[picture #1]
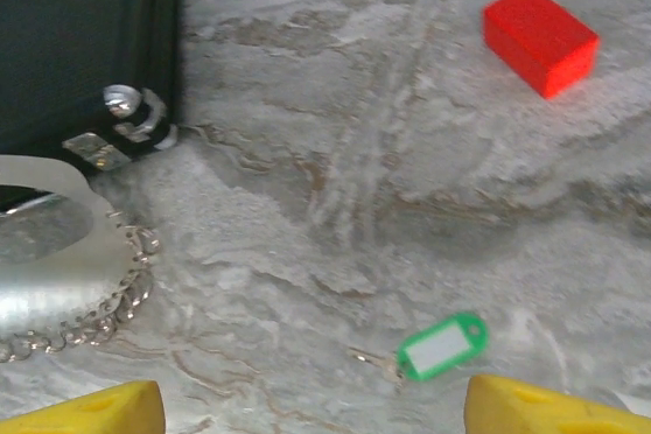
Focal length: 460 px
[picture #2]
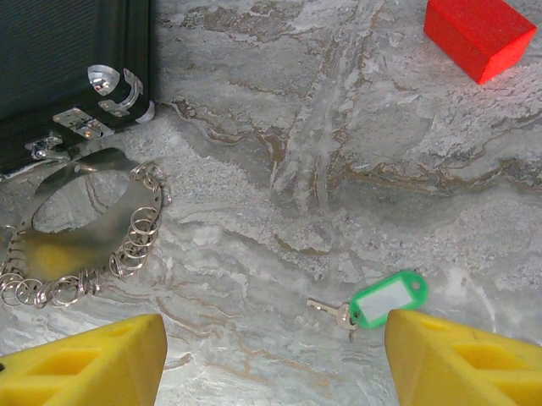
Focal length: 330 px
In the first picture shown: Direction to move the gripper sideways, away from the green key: left.
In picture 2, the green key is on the right.
